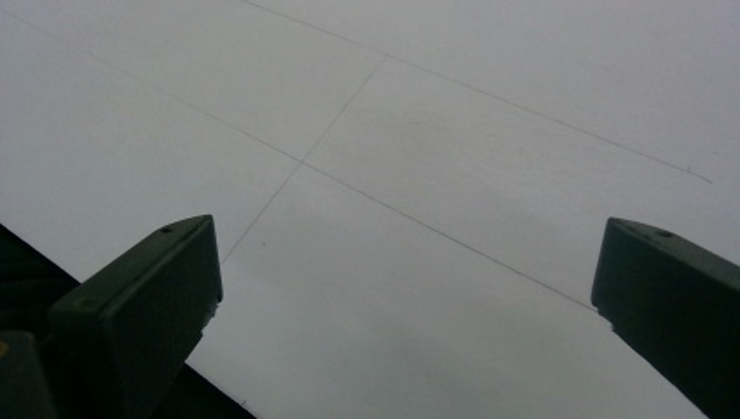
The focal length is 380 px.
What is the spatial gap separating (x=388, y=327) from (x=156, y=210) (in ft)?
0.442

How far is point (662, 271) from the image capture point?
72mm

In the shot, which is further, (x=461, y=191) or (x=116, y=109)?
(x=116, y=109)

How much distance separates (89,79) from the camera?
0.243 metres

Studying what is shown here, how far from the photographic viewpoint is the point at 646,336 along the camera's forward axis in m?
0.077

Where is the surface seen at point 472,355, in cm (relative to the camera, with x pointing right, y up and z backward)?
(4.4, -6.2, -16.1)

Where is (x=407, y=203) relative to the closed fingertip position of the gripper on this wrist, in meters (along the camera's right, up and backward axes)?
(0.011, 0.009, -0.081)

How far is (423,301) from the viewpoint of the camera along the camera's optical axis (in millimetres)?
172

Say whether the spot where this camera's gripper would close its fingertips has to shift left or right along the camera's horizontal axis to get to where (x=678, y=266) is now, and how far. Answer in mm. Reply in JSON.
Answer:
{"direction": "right", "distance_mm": 48}

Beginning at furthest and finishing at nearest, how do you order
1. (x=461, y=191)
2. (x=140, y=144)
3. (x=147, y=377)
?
(x=140, y=144) > (x=461, y=191) > (x=147, y=377)

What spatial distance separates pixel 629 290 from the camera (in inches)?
3.15

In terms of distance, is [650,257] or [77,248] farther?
[77,248]

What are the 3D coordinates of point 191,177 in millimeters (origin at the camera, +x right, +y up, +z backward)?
(-98, 17, -207)

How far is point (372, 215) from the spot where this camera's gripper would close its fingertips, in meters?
0.080

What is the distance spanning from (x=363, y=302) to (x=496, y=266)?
6.4 cm

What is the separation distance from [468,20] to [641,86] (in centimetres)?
11.2

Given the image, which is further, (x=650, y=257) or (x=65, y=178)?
(x=65, y=178)

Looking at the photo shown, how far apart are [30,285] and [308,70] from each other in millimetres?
185

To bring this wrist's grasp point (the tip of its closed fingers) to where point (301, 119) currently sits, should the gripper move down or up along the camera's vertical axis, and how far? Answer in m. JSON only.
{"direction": "up", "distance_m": 0.059}

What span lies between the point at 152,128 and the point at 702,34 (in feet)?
1.116

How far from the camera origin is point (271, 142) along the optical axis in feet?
0.704

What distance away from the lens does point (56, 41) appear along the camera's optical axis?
0.260 m

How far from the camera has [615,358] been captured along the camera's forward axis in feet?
0.516

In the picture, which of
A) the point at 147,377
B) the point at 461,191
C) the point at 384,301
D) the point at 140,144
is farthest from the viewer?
the point at 140,144

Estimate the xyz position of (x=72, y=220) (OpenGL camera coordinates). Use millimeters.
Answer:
(-157, -6, -199)

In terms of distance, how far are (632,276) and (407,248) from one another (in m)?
0.111

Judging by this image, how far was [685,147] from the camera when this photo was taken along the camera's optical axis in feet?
0.654
